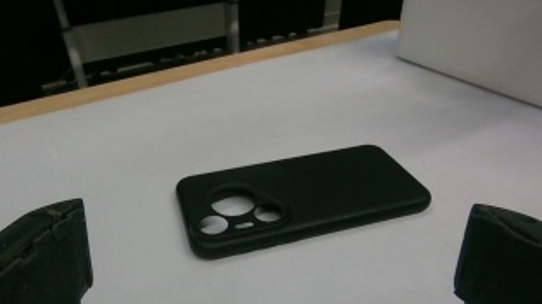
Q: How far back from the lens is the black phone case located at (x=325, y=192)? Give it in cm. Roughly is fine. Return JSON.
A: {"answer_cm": 25}
